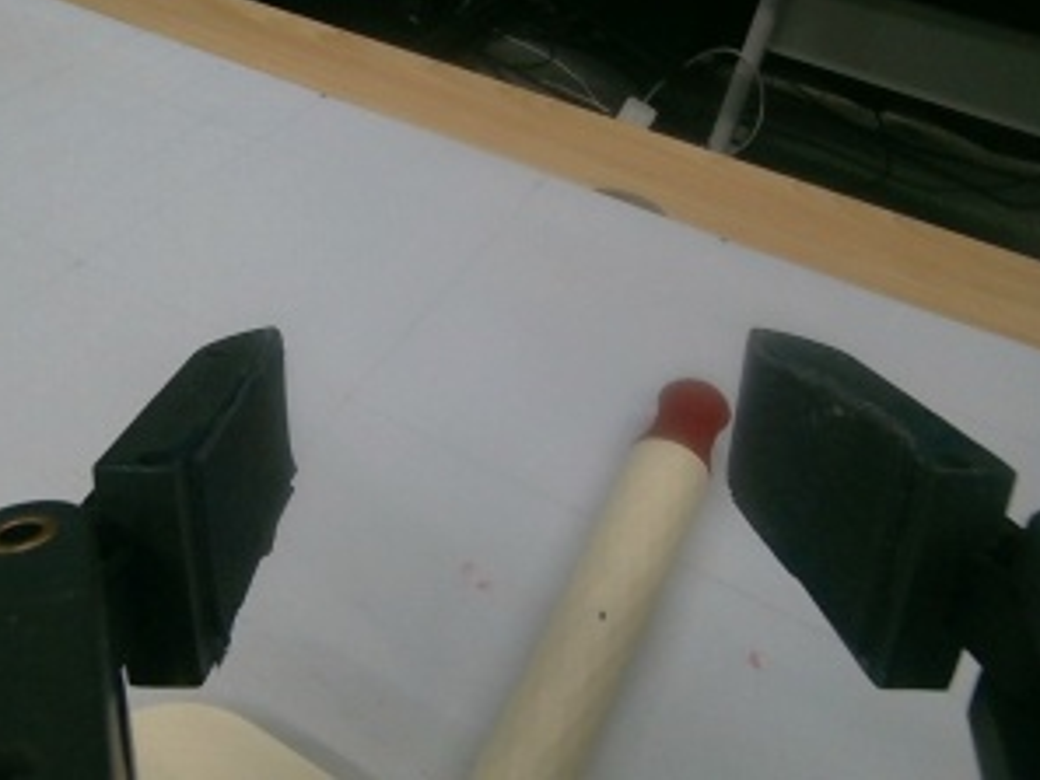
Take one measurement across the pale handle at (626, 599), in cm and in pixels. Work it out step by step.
Physical size ≈ 2.1 cm
Edge pixels: (575, 574), (654, 613)
Size in the image = √((654 − 575)² + (613 − 574)²) = 88 px
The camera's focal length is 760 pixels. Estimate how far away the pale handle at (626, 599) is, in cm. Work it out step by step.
Distance from the camera = focal length × physical size / size in the image = 760 × 2.1 / 88 = 18.1 cm
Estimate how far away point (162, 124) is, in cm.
34.4
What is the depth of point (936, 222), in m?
1.50
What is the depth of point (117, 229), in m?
0.29
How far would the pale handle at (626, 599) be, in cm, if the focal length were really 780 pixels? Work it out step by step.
Distance from the camera = focal length × physical size / size in the image = 780 × 2.1 / 88 = 18.6 cm
